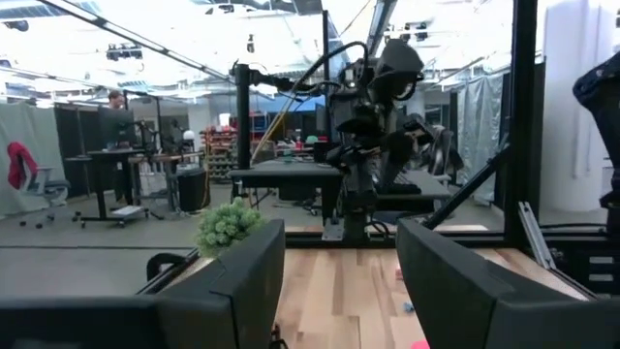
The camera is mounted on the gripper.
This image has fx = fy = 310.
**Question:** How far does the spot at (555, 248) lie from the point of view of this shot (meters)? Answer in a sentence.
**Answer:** The z-distance from the camera to the spot at (555, 248) is 0.736 meters.

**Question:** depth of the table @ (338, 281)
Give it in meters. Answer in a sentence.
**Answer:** The table @ (338, 281) has a depth from the camera of 0.598 meters.

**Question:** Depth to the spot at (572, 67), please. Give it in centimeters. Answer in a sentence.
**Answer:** The z-distance from the camera to the spot at (572, 67) is 330.0 centimeters.

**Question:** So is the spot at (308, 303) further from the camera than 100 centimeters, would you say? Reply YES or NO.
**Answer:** NO

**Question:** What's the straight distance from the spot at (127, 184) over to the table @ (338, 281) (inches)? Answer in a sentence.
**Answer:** Going straight from the spot at (127, 184) to the table @ (338, 281) covers 155.1 inches.

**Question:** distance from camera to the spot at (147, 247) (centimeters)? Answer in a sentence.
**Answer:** From the lens, the spot at (147, 247) is about 296.0 centimeters away.

